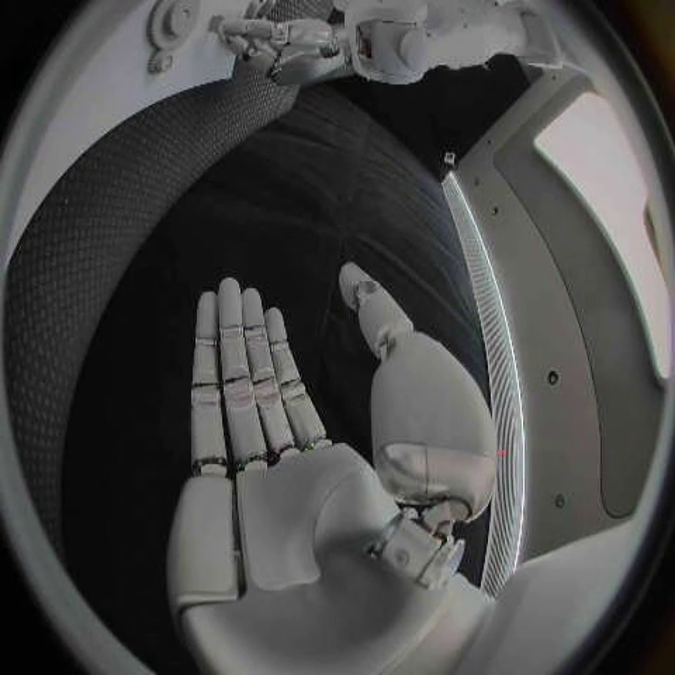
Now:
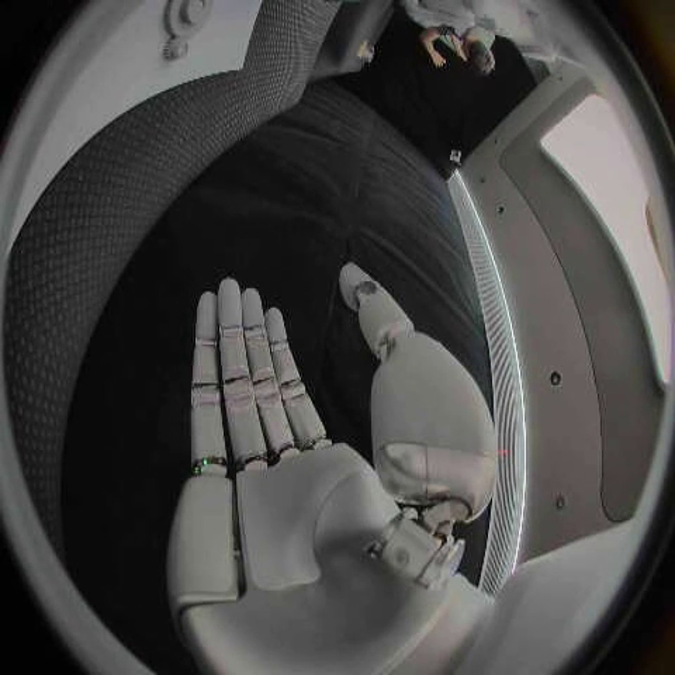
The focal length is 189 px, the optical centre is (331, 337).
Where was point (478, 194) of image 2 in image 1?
[473, 196]
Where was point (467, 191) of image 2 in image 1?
[462, 194]
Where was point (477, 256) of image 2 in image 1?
[473, 258]
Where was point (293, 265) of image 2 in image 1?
[288, 272]
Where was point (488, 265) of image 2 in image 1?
[484, 266]
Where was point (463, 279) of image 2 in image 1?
[459, 281]
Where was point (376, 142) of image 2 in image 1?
[371, 147]
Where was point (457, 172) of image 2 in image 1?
[451, 174]
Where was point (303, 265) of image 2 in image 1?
[298, 272]
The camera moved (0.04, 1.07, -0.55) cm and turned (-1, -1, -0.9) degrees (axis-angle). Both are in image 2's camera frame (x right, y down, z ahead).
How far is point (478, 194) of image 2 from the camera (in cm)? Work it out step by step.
Match in image 1: (473, 196)
Lens distortion: too large to triangulate
Estimated depth ≈ 196.9 cm
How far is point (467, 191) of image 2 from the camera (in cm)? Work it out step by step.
Match in image 1: (462, 194)
Lens distortion: too large to triangulate
Estimated depth ≈ 213.7 cm
